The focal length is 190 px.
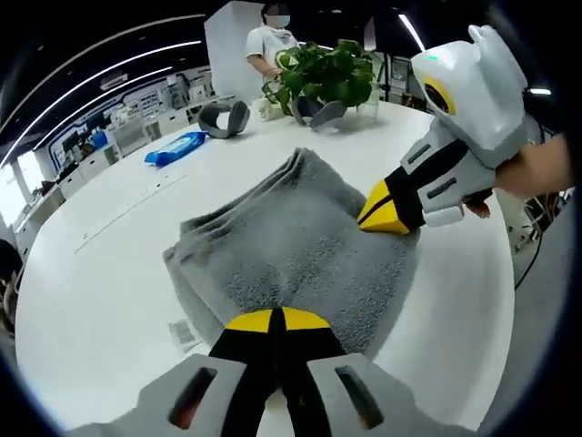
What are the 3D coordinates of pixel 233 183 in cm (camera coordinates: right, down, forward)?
(-8.0, -6.0, 29.1)

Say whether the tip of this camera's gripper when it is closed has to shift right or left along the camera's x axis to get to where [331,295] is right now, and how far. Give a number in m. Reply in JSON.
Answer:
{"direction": "right", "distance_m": 0.035}

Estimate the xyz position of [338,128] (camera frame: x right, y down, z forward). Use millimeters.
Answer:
(153, -263, 488)

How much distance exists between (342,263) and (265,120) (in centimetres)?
61.8

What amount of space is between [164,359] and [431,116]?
66.95 inches

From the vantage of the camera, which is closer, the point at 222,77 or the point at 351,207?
the point at 351,207

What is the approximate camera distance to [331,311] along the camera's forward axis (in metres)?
0.12

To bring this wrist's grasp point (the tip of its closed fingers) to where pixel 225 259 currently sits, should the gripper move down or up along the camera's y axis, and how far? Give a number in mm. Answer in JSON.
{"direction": "up", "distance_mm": 21}

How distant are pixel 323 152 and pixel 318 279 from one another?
0.950ft

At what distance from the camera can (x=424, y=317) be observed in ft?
0.37

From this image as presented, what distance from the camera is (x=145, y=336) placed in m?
0.12

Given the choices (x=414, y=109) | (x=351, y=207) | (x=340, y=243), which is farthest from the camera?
(x=414, y=109)

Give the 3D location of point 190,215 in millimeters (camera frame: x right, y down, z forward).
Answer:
(-127, -9, 239)

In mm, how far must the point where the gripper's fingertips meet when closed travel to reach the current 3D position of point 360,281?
58

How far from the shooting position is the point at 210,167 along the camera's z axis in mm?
347

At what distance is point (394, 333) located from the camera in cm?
11.1

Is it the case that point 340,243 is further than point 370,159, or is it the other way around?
point 370,159

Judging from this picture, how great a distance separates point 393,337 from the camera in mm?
109

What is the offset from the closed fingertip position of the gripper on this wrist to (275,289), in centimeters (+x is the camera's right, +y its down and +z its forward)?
(-0.4, -0.4, 0.4)

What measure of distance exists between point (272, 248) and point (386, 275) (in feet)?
0.31

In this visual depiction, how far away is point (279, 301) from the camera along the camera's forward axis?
0.12 m

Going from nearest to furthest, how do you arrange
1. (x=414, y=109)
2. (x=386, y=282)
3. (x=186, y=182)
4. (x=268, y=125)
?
(x=386, y=282), (x=186, y=182), (x=268, y=125), (x=414, y=109)

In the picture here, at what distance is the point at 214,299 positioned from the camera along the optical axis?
121mm

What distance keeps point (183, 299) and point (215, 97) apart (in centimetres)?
309.0

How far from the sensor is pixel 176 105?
2358 mm

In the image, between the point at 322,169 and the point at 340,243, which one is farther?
the point at 322,169

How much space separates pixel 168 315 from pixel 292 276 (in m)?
0.12
